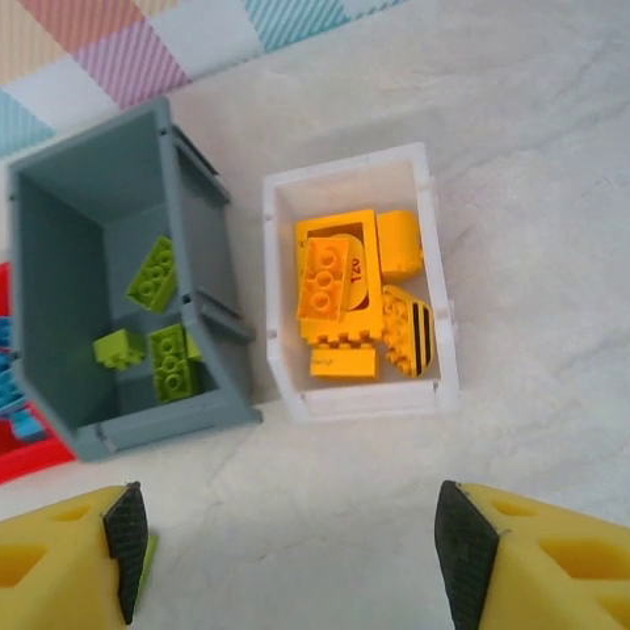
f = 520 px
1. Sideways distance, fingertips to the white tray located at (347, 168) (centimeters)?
4.4 right
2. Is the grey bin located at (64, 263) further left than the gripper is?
Yes.
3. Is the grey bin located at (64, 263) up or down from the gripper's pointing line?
down
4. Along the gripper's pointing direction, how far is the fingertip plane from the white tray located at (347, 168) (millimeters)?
310
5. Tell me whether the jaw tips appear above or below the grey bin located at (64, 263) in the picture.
Below.
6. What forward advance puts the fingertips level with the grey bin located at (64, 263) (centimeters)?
35.6
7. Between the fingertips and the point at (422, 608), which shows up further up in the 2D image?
The fingertips.
